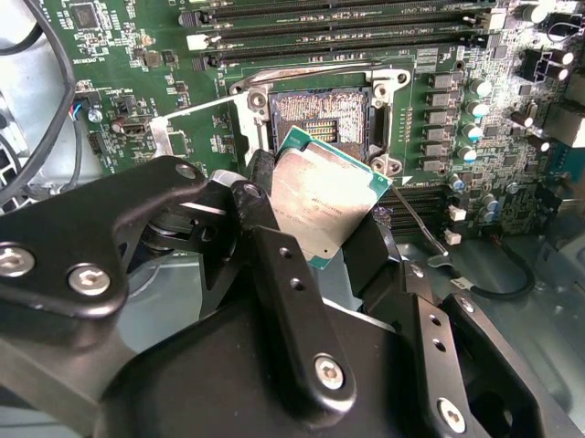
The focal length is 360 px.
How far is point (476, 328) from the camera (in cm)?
9.8
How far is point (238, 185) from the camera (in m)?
0.120
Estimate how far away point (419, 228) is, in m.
0.261
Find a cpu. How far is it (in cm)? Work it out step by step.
Position in the image: (322, 195)
Edges: (276, 161), (356, 226)
Apparent size = √((356 − 276)² + (226 − 161)²) = 103 px
Physical size ≈ 4.2 cm
Depth = focal length × physical size ÷ apparent size = 360 × 4.2 ÷ 103 = 14.7 cm
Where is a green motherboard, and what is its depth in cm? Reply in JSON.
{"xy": [120, 55], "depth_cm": 19.8}
